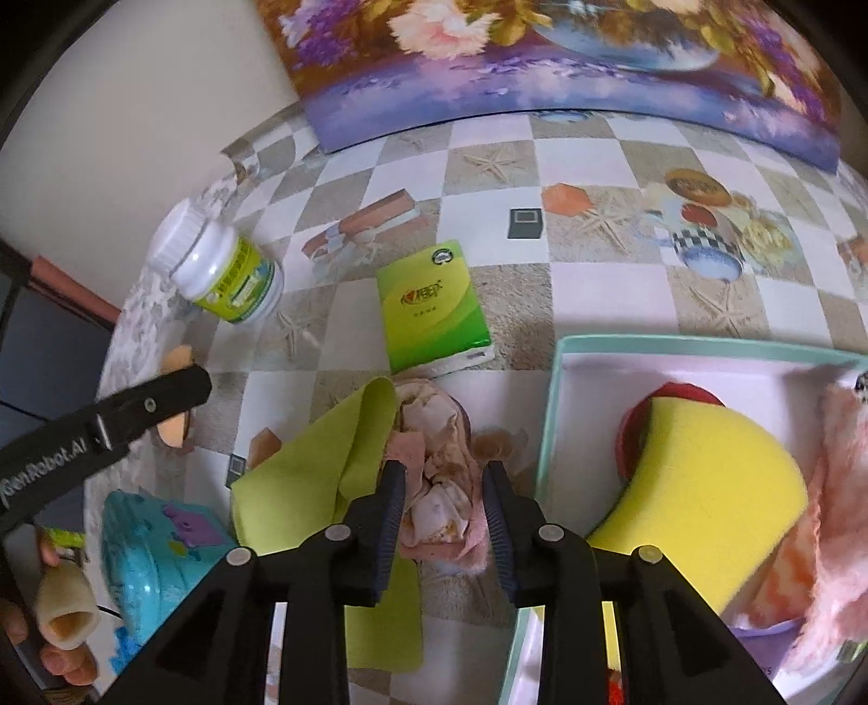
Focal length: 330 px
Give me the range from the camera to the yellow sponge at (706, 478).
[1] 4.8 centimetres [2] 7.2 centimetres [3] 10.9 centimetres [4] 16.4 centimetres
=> [2] 7.2 centimetres
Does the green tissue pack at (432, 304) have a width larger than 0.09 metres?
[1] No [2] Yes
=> [1] No
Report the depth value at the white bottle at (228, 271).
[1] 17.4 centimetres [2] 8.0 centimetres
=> [1] 17.4 centimetres
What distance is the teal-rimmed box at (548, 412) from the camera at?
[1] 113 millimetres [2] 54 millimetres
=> [1] 113 millimetres
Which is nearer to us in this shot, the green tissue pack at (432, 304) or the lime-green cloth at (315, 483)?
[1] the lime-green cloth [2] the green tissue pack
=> [1] the lime-green cloth
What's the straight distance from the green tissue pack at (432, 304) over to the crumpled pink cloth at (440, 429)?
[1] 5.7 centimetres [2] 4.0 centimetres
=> [1] 5.7 centimetres
